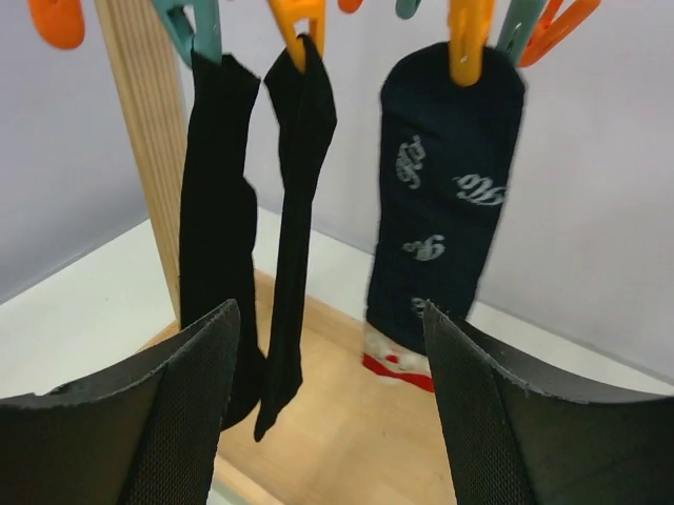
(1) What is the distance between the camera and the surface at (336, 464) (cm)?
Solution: About 43.4 centimeters.
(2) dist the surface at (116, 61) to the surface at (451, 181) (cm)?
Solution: My estimate is 24.9 centimeters.
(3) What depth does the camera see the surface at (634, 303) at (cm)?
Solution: Close to 54.2 centimeters.
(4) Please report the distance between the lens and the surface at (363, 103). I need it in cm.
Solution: 59.0 centimeters or so.
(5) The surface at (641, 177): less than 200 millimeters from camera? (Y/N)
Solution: N
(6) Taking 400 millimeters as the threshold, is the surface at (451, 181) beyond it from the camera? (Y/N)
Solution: N
